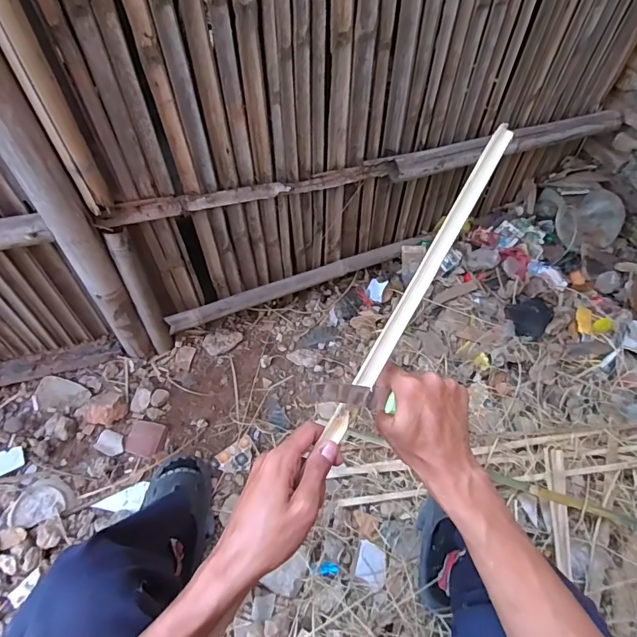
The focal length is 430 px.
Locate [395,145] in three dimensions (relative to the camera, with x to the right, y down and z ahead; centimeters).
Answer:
(19.3, -43.3, 108.9)

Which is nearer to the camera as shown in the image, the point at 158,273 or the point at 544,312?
the point at 158,273

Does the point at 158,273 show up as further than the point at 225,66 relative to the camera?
Yes

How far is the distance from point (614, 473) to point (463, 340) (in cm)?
45.5

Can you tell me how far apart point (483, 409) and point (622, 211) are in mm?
800

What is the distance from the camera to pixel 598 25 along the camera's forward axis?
42.34 inches

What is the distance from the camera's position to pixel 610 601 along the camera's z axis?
0.87m

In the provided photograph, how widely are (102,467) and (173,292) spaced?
44.8cm

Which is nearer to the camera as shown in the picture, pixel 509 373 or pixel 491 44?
pixel 491 44

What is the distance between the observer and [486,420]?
1.07 metres

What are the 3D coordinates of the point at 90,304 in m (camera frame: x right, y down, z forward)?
(-0.570, -0.034, 1.083)

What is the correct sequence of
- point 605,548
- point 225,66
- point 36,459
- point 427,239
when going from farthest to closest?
point 427,239 > point 36,459 > point 605,548 > point 225,66

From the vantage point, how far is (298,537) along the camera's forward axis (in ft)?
1.14

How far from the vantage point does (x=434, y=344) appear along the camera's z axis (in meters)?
1.19

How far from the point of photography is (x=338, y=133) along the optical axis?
985 mm

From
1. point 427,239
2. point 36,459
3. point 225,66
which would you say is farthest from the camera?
point 427,239

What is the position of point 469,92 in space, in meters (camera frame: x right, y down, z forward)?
(0.366, -0.549, 1.054)

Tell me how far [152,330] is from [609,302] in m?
1.29

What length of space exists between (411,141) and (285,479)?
975mm

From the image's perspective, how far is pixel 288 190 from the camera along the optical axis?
102.6 centimetres

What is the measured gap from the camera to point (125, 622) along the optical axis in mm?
403

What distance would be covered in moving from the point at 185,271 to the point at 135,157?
1.051ft

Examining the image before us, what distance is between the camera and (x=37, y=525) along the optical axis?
3.074 ft
